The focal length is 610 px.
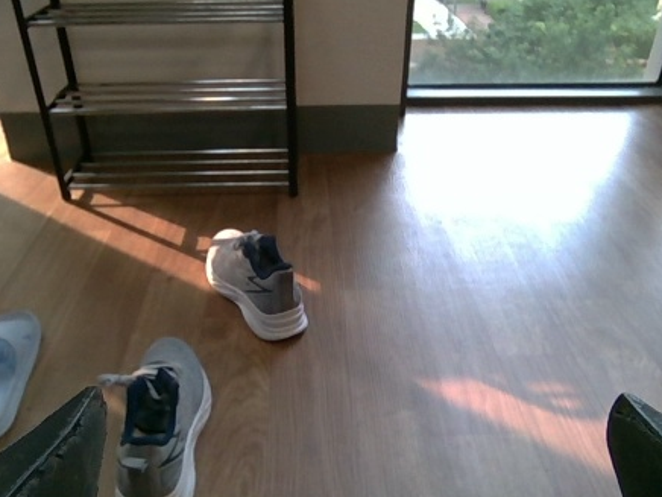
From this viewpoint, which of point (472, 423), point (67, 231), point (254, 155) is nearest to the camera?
point (472, 423)

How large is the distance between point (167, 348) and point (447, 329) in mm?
412

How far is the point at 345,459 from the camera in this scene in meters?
0.71

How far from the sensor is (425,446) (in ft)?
2.40

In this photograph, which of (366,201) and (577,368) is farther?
(366,201)

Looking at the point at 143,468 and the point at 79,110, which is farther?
the point at 79,110

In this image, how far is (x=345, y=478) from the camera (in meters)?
0.69

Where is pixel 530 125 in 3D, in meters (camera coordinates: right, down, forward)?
(0.537, -0.331, 1.661)

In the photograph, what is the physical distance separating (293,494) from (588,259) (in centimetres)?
70.8

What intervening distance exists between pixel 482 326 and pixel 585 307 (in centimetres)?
18.1

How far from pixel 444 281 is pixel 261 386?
38.5 cm

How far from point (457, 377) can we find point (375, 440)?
162 mm

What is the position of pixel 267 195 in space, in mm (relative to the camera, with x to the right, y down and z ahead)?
(-135, -113, 1296)

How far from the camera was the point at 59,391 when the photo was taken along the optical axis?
0.79 metres

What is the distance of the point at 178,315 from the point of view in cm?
93.1

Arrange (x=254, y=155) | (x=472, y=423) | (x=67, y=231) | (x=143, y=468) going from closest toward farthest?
1. (x=143, y=468)
2. (x=472, y=423)
3. (x=67, y=231)
4. (x=254, y=155)

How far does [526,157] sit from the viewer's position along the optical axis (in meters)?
1.48

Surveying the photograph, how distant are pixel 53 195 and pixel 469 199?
0.89m

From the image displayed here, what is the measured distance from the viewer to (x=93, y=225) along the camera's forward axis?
3.829 feet

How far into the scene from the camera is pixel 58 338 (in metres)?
0.87

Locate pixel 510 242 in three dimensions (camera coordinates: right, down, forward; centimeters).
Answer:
(33.5, -1.1, 114.2)

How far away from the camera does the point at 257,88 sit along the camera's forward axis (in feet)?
4.39

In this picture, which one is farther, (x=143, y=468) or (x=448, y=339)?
(x=448, y=339)
